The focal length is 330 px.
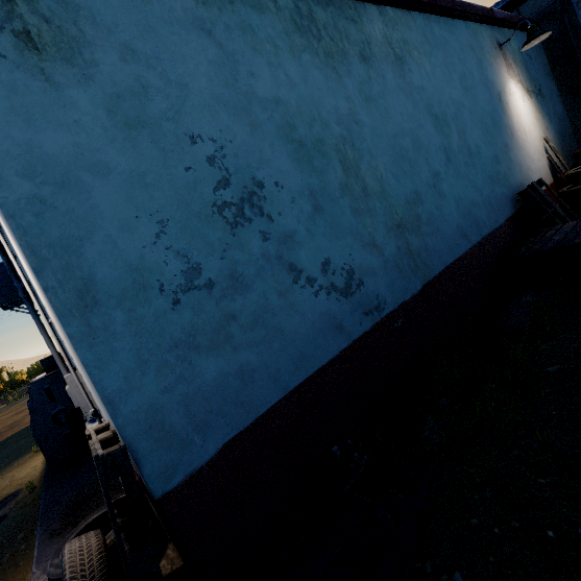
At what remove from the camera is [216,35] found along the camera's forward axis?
8.25ft

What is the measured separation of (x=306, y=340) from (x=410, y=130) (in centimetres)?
290

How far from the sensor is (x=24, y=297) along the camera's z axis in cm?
372

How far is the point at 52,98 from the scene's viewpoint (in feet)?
6.07

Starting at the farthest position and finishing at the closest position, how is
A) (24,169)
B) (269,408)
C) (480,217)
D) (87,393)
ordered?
(480,217) > (87,393) > (269,408) > (24,169)

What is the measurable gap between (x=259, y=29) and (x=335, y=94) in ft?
2.86

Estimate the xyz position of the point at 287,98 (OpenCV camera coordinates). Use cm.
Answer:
(-2, -166, 282)

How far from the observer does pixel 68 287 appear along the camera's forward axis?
5.81ft

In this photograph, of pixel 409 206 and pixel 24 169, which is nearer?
pixel 24 169

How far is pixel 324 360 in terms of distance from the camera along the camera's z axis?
8.60 ft

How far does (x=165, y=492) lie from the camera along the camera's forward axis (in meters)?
1.88

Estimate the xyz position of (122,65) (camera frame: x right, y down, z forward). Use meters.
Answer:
(-1.06, -1.43, 2.09)

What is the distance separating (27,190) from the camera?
1.73 m

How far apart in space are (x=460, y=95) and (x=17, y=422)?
19766 mm

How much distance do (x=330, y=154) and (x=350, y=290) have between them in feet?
4.14

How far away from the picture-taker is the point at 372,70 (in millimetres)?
3597

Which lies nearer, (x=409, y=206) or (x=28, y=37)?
(x=28, y=37)

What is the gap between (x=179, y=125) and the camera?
2.24 m

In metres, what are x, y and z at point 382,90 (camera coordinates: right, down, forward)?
(1.04, -2.25, 3.64)

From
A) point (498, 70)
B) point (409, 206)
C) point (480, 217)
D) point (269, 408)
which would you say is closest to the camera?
point (269, 408)

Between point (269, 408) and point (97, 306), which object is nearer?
point (97, 306)

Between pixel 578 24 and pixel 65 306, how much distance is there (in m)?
11.1

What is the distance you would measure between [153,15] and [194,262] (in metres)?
1.75
